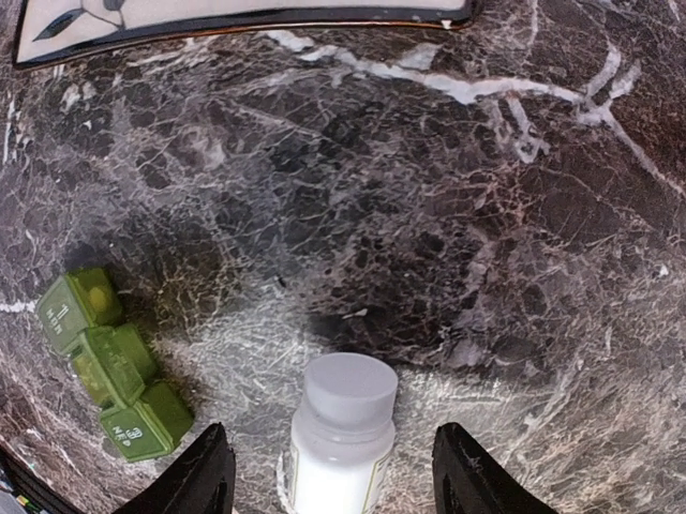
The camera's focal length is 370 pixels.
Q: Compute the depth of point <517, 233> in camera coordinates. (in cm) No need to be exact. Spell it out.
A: ten centimetres
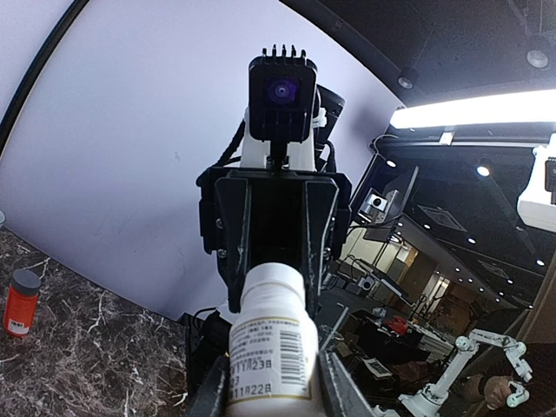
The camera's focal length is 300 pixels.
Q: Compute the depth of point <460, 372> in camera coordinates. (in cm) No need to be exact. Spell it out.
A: eighty centimetres
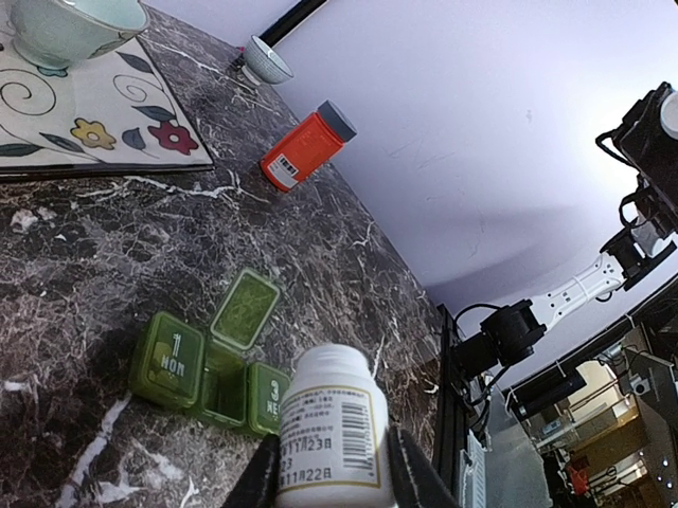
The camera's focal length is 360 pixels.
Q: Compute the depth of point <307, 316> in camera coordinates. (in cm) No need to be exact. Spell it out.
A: thirty centimetres
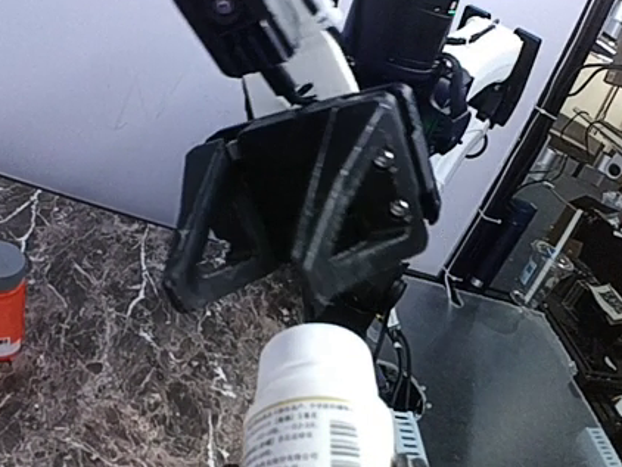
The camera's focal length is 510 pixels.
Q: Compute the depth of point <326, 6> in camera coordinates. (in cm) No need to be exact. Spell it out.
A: twenty centimetres
